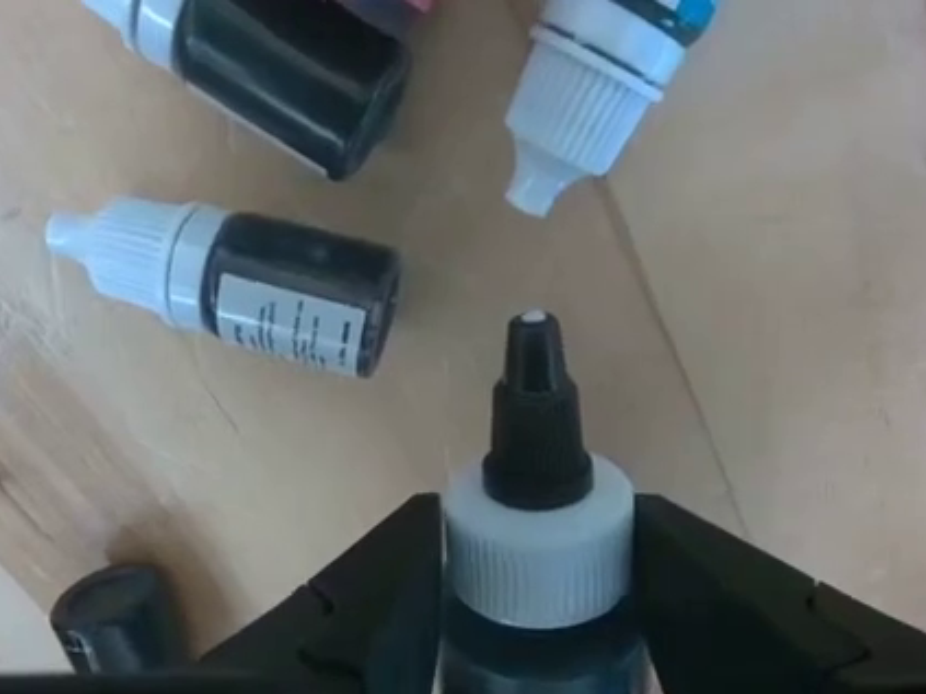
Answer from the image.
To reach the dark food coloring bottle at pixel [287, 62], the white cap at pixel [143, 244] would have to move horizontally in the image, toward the right.
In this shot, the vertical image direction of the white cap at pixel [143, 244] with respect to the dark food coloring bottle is down.
